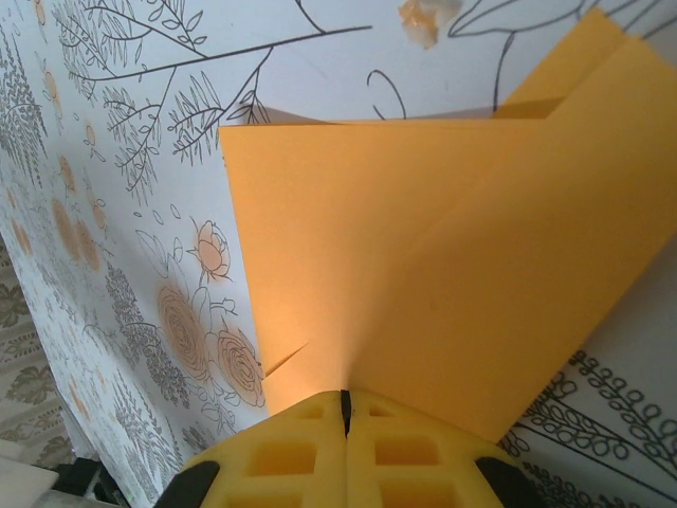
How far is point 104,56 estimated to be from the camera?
0.439 ft

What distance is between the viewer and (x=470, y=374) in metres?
0.067

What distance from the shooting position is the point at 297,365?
10.4cm

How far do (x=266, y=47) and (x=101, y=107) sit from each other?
0.336 feet

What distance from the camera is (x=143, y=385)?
23.1 centimetres

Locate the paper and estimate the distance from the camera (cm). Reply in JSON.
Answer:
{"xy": [424, 232], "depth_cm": 6.5}

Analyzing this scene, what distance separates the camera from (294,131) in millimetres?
80

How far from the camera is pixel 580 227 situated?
5.0 centimetres

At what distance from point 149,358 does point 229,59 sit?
0.165 metres

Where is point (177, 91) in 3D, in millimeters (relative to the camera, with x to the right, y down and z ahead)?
(-43, -43, 108)

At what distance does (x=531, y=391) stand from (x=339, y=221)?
43mm

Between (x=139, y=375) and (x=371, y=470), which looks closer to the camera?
(x=371, y=470)

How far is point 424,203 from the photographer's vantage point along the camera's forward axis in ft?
0.209

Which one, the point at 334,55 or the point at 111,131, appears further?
the point at 111,131

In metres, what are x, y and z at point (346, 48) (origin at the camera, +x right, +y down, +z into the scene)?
(0.001, -0.033, 0.067)

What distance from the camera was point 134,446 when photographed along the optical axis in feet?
1.006

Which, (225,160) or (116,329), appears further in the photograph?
(116,329)

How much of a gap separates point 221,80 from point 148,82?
0.127 ft
